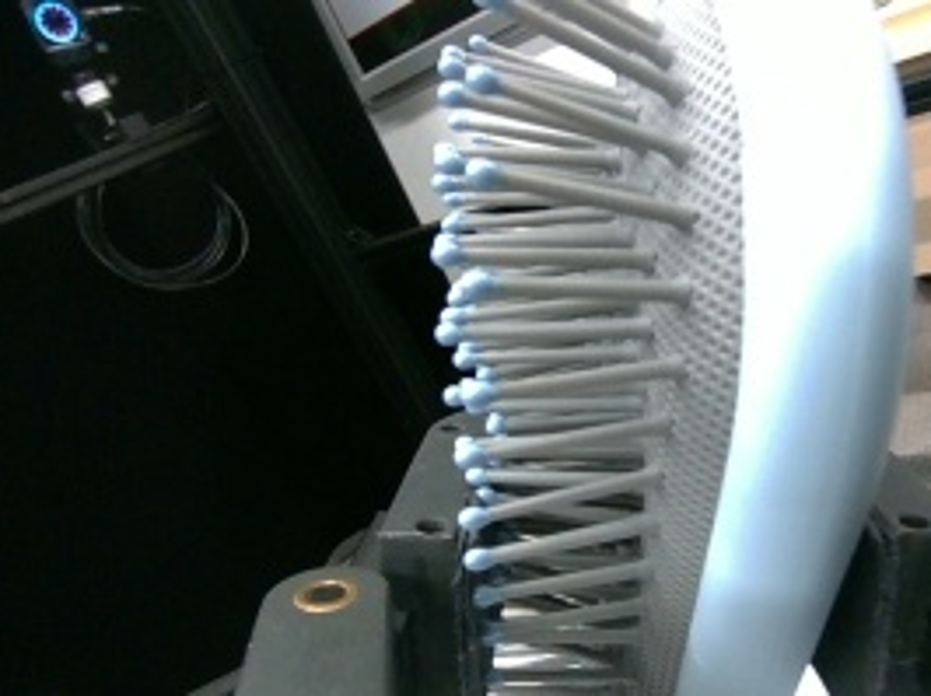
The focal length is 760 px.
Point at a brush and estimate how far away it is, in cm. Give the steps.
Location: (673, 250)
Endpoints: (484, 419), (890, 419)
Size in the image = 890 - 484 = 406 px
Real size: about 4.3 cm
Depth = focal length * real size / size in the image = 760 * 4.3 / 406 = 8.0 cm
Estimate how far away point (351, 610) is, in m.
0.073
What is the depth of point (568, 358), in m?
0.085
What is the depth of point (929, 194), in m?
1.205
